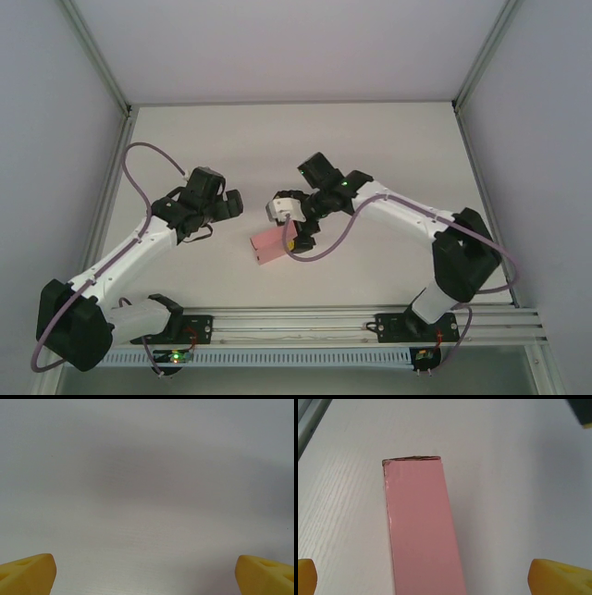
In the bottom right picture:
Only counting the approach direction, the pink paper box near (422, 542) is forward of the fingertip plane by 3 cm.
